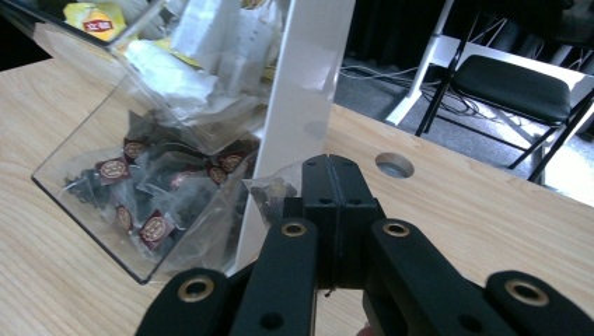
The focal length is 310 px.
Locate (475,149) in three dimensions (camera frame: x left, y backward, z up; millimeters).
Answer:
(-875, -1480, 91)

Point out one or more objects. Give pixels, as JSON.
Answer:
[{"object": "clear packet", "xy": [271, 191]}]

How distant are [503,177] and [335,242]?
403mm

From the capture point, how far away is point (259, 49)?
15.8 centimetres

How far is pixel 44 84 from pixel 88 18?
1.177ft

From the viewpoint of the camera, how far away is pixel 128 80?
150mm

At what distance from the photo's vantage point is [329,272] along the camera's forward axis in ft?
0.269

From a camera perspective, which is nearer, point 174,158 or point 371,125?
point 174,158

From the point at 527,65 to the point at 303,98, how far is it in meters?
1.735

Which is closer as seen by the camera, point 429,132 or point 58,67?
point 58,67

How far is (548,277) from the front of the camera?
0.285 m

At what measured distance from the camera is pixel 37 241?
25.7 cm

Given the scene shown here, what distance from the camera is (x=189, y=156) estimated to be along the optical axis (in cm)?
21.2

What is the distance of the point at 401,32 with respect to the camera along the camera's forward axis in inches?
73.76

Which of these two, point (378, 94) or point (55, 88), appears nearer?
point (55, 88)

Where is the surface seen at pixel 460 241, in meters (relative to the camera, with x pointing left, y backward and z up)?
(-0.165, -0.306, -0.075)

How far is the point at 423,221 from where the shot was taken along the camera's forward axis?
32.0 centimetres

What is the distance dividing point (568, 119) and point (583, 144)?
1.044 meters
